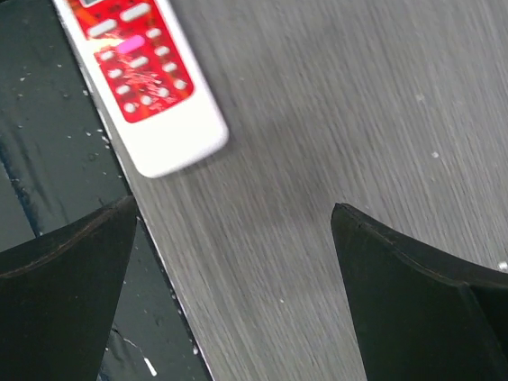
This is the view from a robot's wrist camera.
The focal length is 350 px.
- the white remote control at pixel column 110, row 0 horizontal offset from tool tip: Left: 0.063 metres.
